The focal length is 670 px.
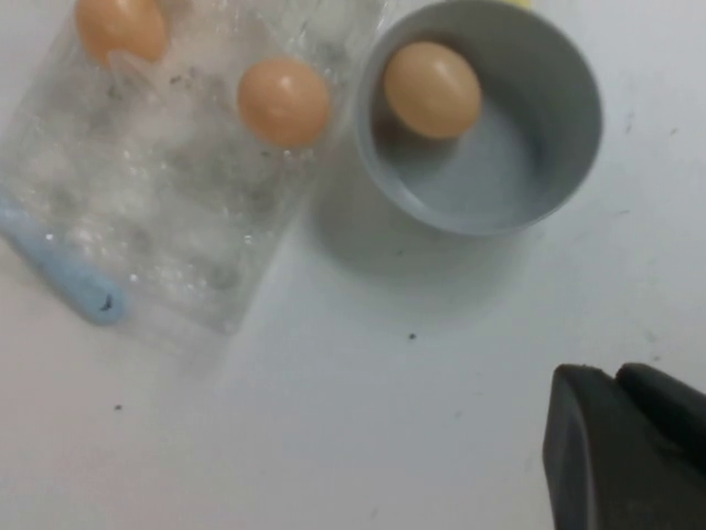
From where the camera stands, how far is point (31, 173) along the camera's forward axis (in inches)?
15.57

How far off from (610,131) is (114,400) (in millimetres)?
319

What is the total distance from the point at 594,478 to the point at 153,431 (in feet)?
1.109

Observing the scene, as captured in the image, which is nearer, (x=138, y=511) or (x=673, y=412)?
(x=673, y=412)

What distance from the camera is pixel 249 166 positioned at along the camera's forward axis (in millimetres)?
390

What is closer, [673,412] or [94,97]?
[673,412]

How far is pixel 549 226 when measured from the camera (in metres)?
0.379

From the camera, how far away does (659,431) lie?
0.091m

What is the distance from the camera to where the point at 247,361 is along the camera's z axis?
0.380 metres

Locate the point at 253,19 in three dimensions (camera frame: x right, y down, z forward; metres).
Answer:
(-0.061, -0.151, 0.403)

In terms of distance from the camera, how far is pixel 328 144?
39.2cm

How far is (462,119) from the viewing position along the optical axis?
1.126ft

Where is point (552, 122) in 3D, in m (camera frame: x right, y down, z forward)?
(0.108, -0.082, 0.369)

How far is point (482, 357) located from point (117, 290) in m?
0.210

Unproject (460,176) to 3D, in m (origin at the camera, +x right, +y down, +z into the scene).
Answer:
(0.060, -0.054, 0.380)

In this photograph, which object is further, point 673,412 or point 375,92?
point 375,92

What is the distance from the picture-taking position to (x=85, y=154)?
39.6cm

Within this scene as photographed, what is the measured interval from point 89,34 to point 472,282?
0.245 m

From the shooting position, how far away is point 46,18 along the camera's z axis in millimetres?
411

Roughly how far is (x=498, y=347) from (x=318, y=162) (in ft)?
0.482

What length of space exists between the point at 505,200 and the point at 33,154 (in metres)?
0.275
